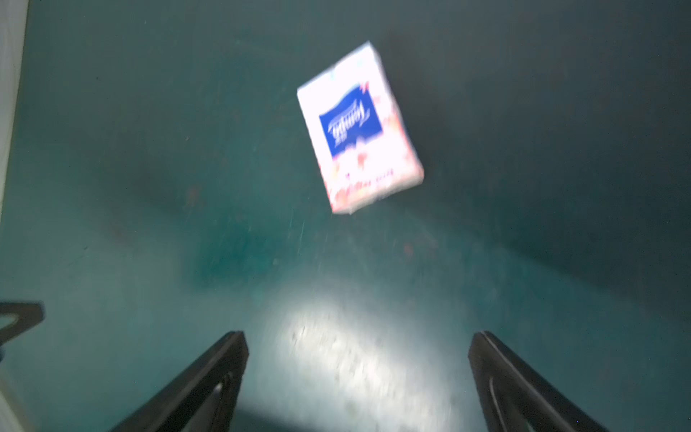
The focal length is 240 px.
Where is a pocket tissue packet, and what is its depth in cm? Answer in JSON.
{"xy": [358, 127], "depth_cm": 13.5}
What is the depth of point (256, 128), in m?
0.204
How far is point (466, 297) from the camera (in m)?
0.144
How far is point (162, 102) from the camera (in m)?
0.250
